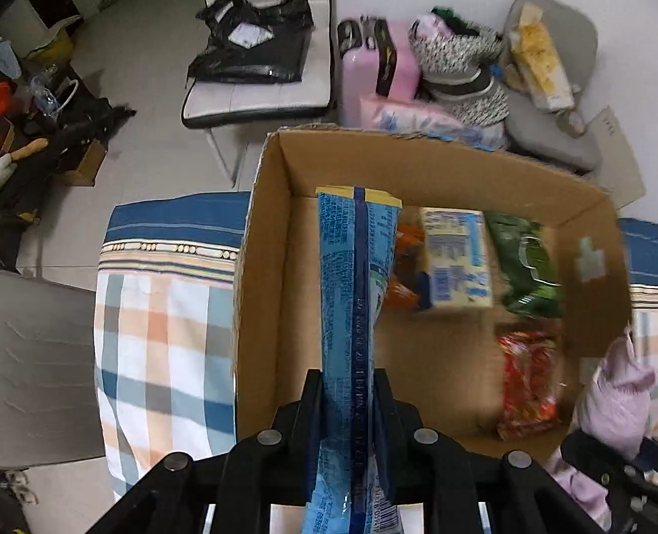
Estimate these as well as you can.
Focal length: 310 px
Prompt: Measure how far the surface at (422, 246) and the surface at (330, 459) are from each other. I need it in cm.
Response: 20.2

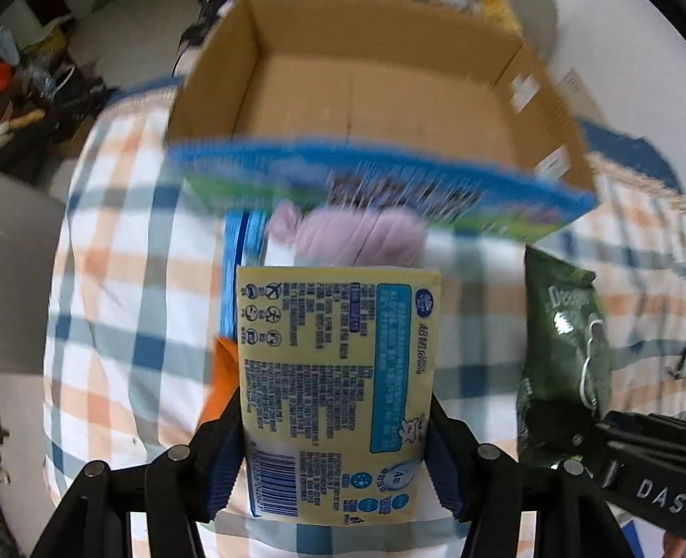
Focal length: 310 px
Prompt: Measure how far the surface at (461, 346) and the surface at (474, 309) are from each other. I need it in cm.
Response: 3.9

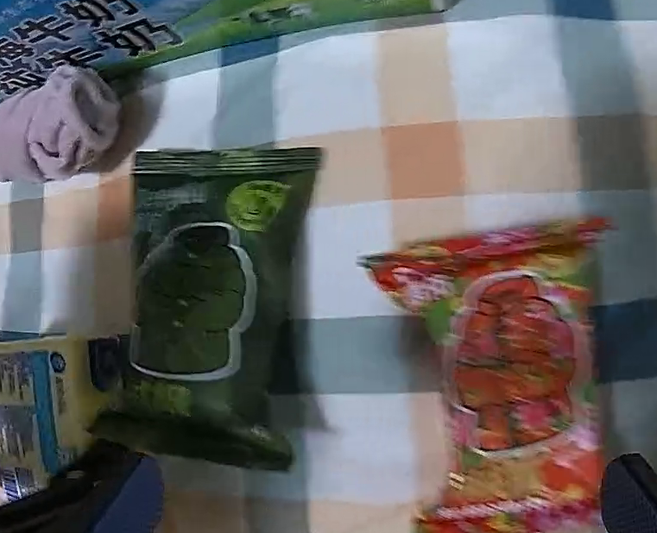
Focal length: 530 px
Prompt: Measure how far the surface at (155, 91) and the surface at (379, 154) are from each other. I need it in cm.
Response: 9.6

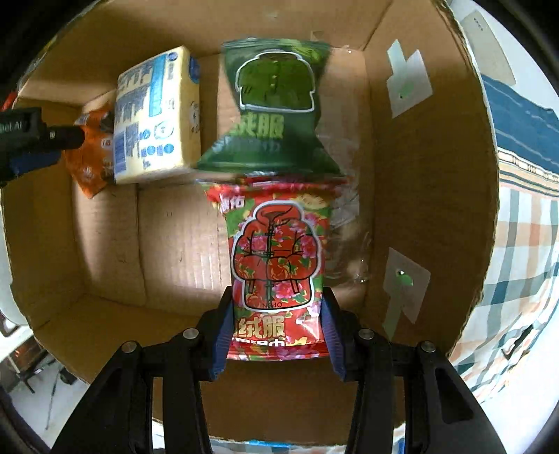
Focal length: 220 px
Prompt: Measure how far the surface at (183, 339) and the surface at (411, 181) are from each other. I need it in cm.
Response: 13.7

